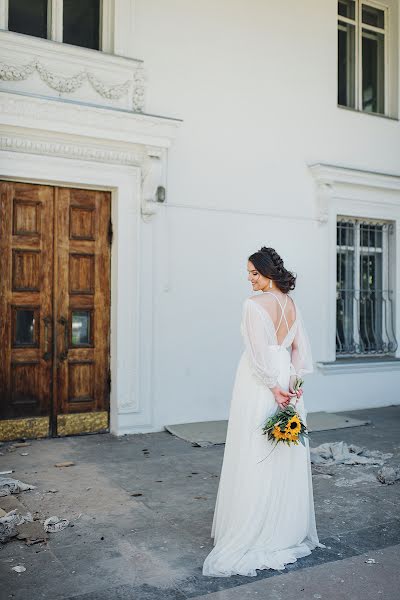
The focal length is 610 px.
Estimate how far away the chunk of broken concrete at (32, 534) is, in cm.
398.2
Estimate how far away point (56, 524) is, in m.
4.113
